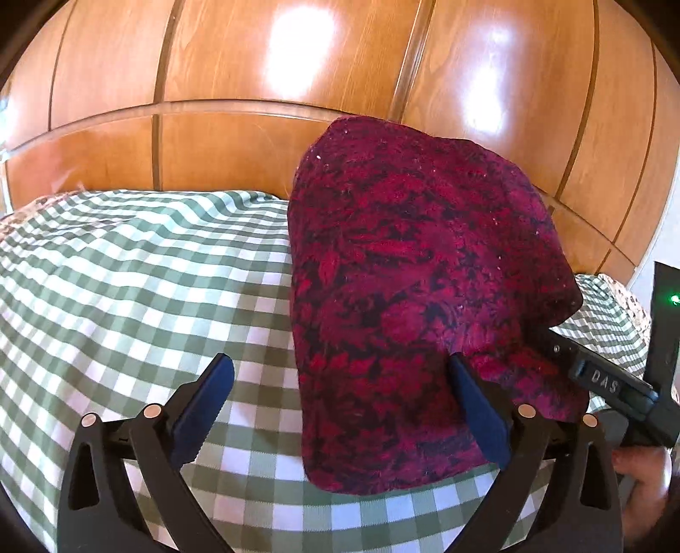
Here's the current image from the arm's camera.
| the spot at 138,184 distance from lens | 0.35 metres. |
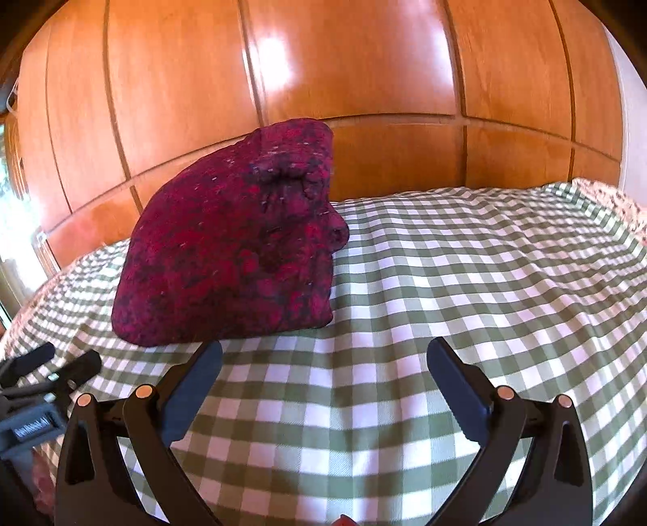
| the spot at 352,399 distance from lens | 0.13 metres. |
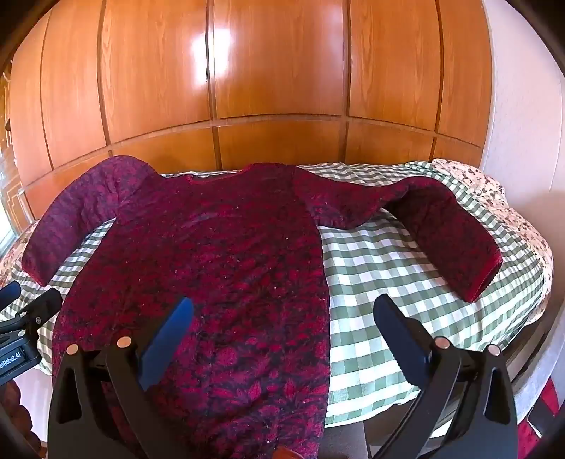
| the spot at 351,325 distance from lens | 0.18 metres. |
